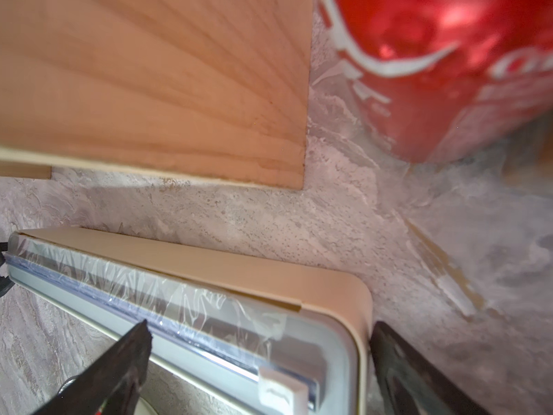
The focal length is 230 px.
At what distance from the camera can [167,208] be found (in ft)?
0.689

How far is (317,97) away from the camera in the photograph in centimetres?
15.0

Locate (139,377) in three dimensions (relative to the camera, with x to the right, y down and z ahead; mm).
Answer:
(-53, 61, 87)

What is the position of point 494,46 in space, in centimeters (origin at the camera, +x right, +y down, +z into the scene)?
(3.1, -2.1, 3.5)

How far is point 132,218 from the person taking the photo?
0.765ft

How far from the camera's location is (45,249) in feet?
0.651

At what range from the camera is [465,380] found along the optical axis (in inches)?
4.82

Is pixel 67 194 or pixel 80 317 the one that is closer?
pixel 80 317

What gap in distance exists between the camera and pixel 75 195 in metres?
0.285

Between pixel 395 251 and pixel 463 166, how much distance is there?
5.0cm

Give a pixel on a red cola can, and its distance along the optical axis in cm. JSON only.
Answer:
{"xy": [464, 71], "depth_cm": 4.0}

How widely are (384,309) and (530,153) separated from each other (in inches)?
3.68

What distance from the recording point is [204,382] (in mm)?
119

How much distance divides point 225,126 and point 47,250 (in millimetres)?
235

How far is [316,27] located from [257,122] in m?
0.096

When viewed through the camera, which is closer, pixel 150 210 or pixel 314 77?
pixel 314 77

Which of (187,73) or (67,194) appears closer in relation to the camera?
(187,73)

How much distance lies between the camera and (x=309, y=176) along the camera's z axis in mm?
153
